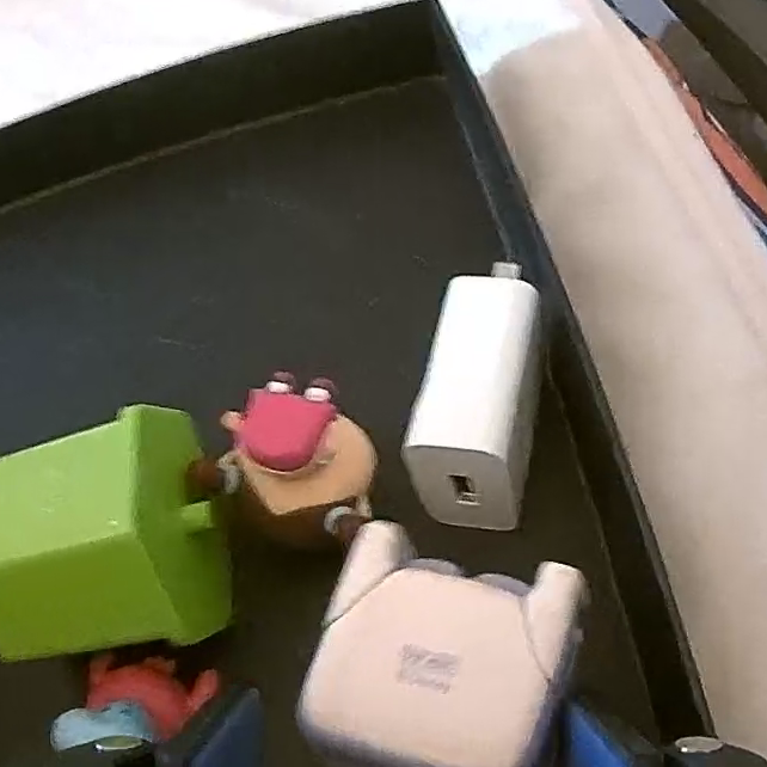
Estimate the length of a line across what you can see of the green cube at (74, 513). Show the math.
Physical size: about 4.4 cm
Endpoints: (55, 440), (111, 647)
Apparent size = sqrt((111 - 55)^2 + (647 - 440)^2) = 214 px
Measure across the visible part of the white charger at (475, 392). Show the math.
Physical size: about 2.4 cm
Endpoints: (422, 384), (535, 402)
Apparent size = sqrt((535 - 422)^2 + (402 - 384)^2) = 114 px
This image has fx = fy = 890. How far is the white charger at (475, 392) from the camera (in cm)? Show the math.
Depth = focal length * physical size / apparent size = 890 * 2.4 / 114 = 18.7 cm
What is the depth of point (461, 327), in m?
0.185
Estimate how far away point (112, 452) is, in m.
0.169
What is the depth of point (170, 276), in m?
0.256
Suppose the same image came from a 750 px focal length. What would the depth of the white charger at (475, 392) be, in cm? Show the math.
Depth = focal length * physical size / apparent size = 750 * 2.4 / 114 = 15.8 cm
